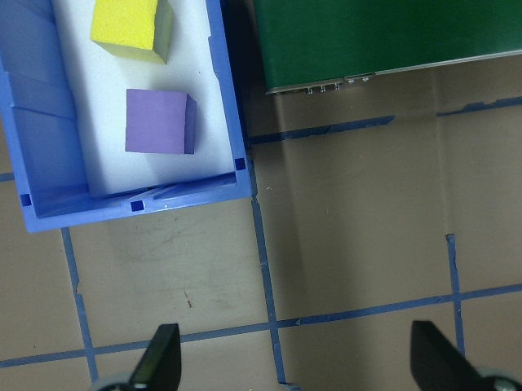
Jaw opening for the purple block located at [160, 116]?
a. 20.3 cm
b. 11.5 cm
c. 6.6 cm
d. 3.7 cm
c. 6.6 cm
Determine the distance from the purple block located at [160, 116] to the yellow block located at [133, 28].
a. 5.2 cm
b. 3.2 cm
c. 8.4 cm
c. 8.4 cm
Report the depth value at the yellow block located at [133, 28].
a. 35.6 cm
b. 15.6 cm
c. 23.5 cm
a. 35.6 cm
